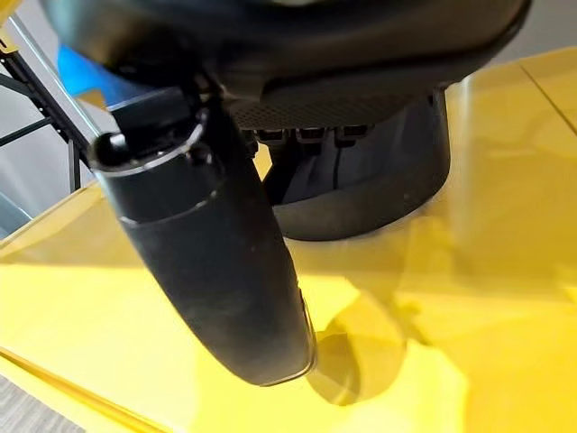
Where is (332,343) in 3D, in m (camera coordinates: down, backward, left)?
(0.057, -0.130, -0.021)

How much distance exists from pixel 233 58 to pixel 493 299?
14.2cm

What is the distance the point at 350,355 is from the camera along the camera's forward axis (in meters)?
0.123

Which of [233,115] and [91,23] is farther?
[233,115]

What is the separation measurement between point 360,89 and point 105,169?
57mm

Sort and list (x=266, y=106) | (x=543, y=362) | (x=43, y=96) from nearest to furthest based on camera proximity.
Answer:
(x=266, y=106) < (x=543, y=362) < (x=43, y=96)

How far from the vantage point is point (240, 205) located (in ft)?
0.207

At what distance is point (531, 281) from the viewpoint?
125mm

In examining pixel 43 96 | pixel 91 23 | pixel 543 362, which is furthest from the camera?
pixel 43 96

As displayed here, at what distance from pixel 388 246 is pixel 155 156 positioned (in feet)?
0.479

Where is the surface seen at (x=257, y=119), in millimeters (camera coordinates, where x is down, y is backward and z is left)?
(-28, -72, 8)

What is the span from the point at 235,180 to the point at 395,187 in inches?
5.35

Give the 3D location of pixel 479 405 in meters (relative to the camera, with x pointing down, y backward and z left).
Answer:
(0.065, -0.098, -0.068)

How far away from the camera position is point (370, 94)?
63 millimetres

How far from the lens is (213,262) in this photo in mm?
64

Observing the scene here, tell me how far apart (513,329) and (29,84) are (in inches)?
38.11

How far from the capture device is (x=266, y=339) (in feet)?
0.260

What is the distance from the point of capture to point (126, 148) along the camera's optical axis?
58 mm

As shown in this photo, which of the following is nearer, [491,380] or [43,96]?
[491,380]

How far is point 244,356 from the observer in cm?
8.1

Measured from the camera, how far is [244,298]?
71 mm

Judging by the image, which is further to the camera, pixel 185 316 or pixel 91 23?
pixel 185 316

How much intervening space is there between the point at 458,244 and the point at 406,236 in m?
0.028
